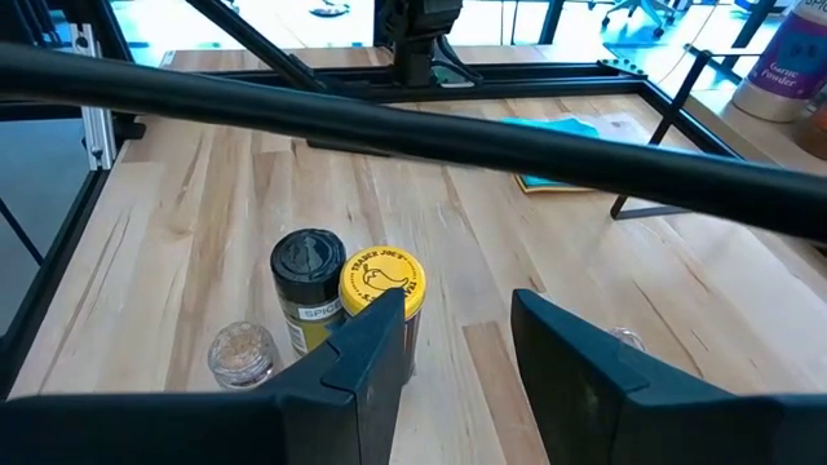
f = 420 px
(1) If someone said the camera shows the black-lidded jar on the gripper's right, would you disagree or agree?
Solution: Disagree.
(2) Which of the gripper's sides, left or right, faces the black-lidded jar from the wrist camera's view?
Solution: Left.
